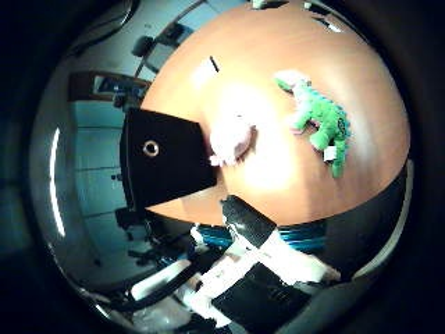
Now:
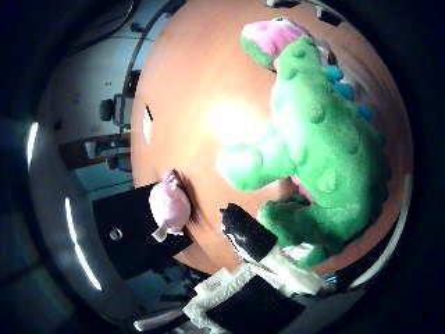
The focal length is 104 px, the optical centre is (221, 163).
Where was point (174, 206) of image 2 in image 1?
[247, 135]
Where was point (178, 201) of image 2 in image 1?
[249, 133]
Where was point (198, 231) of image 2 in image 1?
[236, 170]
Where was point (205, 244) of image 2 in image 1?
[236, 183]
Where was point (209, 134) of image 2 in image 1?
[289, 103]
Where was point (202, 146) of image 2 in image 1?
[280, 108]
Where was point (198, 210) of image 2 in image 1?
[250, 149]
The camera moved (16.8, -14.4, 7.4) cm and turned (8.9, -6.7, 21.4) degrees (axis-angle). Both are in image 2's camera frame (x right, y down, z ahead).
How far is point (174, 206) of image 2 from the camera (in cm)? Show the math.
Match in image 1: (247, 135)
Lens distortion: too large to triangulate
Depth by eye ≈ 19.0 cm
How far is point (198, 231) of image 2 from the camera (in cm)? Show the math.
Match in image 1: (236, 170)
Lens distortion: too large to triangulate
Depth by eye ≈ 26.0 cm
